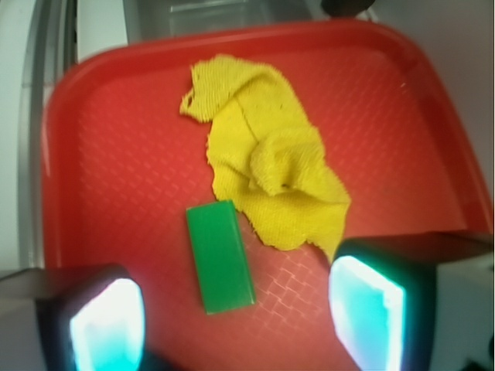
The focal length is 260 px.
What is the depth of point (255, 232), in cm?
16.1
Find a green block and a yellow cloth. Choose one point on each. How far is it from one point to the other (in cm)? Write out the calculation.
Green block: pixel (226, 284), depth ≈ 14.0 cm
Yellow cloth: pixel (265, 154), depth ≈ 14.1 cm
Offset across the image ≈ 7.5 cm
Depth offset = 14.1 − 14.0 = 0.1 cm
Straight-line distance = √(offset across the image² + depth offset²) = √(7.5² + 0.1²) = 7.5 cm
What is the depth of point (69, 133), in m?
0.169
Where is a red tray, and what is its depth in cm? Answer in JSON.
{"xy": [126, 168], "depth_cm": 17.0}
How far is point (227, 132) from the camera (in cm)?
17.3
